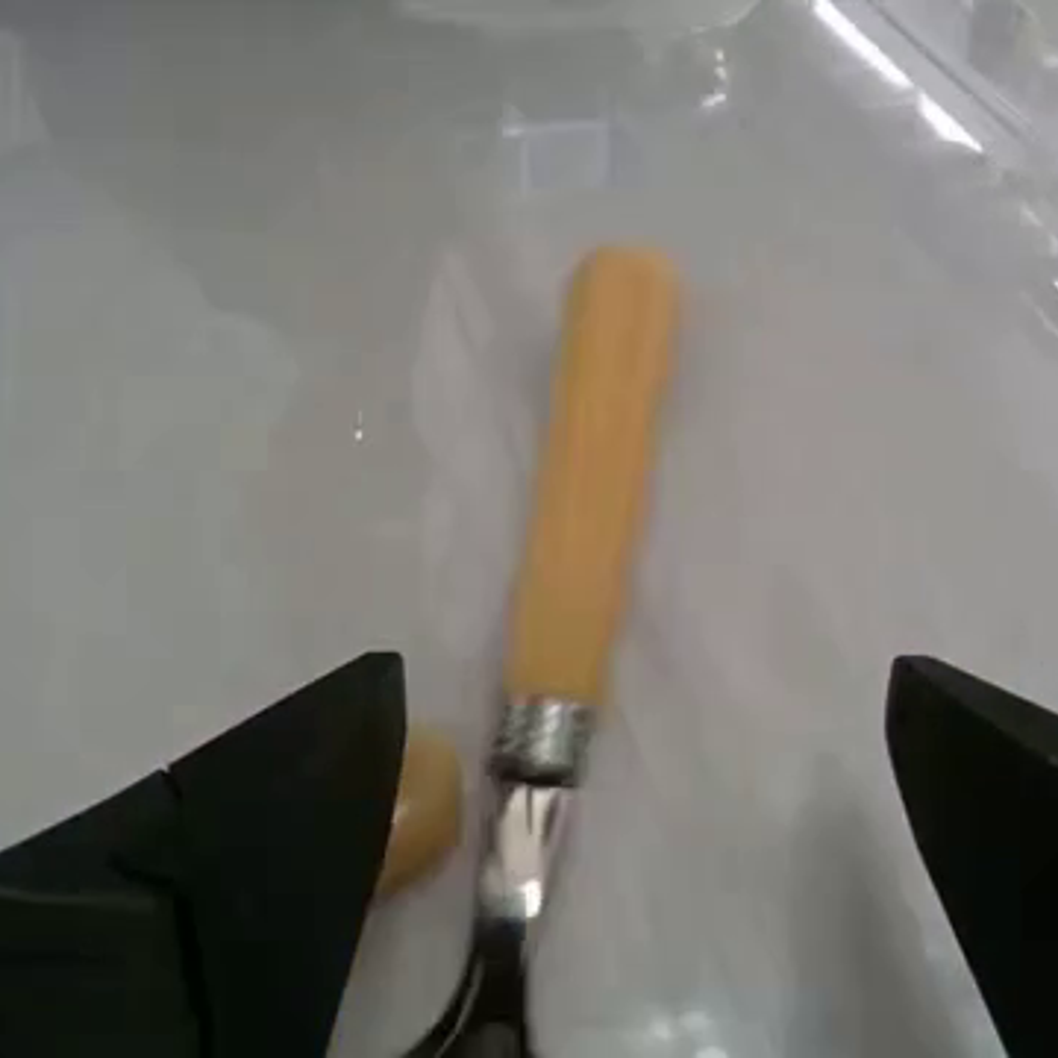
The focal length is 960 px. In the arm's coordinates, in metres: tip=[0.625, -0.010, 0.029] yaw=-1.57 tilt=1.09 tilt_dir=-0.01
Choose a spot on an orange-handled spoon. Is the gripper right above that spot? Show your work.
Orange-handled spoon: pixel (586, 501)
Going straight down, the gripper lands at: (642, 759)
Offset right in the image ≈ -0.007 m
Offset up in the image ≈ 0.033 m
Image right, in the arm's axes = (cos(yaw), sin(yaw)) = (cos(-1.57), sin(-1.57)) = (0.001, -1.000)
Image up, in the arm's axes = (-sin(yaw), cos(yaw)) = (1.000, 0.001)
Move = offset right * image right + offset up * image up = -0.007 * (0.001, -1.000) + 0.033 * (1.000, 0.001) = (0.033, 0.007) m
New position = tip + move = (0.625, -0.010) + (0.033, 0.007) = (0.658, -0.003) m
Distance to move = sqrt(0.033^2 + 0.007^2) = 0.034 m
Lined up (within 0.02 m)? 0.034 >= 0.02, so no
